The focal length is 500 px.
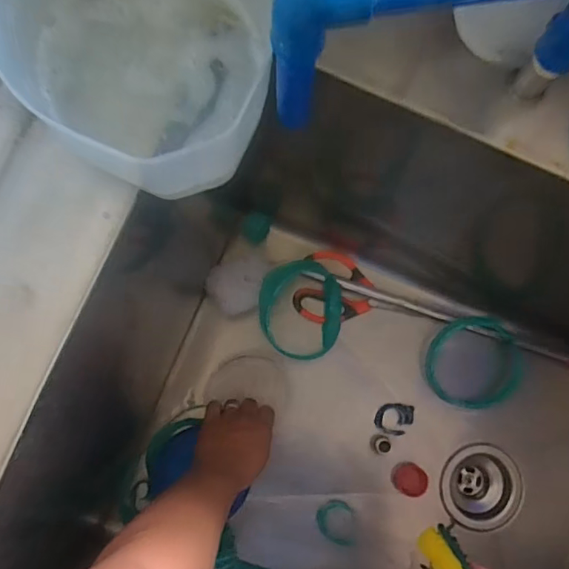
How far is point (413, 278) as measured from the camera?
0.728 m

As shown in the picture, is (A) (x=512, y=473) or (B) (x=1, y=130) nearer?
(B) (x=1, y=130)

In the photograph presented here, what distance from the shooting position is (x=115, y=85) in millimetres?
308

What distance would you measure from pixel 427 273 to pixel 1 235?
566 mm

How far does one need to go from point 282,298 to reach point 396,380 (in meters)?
0.194

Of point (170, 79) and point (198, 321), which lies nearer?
point (170, 79)

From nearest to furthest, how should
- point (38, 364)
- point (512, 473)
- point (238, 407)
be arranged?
point (38, 364) → point (238, 407) → point (512, 473)

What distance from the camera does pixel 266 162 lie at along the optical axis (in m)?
0.671

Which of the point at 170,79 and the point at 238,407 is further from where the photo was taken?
the point at 238,407

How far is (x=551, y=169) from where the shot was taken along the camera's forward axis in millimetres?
330

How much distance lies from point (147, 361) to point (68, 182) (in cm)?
40.0

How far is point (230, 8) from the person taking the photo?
1.033 feet

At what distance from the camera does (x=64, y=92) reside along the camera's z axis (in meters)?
0.304

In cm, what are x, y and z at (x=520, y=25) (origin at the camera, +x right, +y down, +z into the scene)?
(14.4, -15.6, 30.9)

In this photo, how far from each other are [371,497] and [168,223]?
1.668 feet

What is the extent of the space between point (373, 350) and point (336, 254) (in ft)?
0.465

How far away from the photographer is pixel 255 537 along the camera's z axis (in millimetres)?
716

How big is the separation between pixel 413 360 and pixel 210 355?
0.283 meters

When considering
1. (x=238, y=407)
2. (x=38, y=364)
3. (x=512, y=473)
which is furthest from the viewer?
(x=512, y=473)

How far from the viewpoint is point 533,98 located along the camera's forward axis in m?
0.331

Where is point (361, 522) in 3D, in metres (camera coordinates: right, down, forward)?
(0.123, 0.377, 0.770)

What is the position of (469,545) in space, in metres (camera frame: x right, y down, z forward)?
(0.249, 0.351, 0.646)

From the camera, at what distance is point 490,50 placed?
0.322 m
